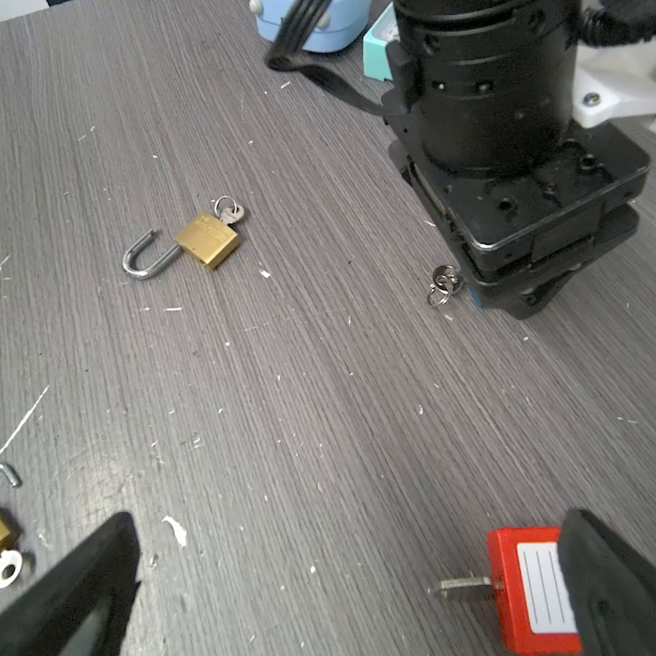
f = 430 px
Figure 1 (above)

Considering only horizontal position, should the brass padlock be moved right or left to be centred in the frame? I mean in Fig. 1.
right
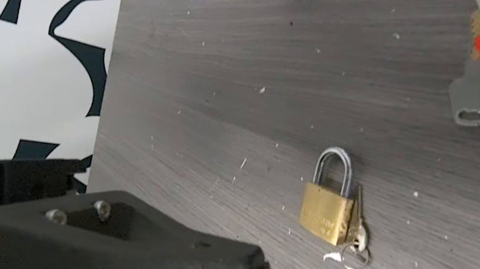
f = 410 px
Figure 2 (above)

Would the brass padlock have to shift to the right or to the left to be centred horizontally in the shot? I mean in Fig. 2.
left
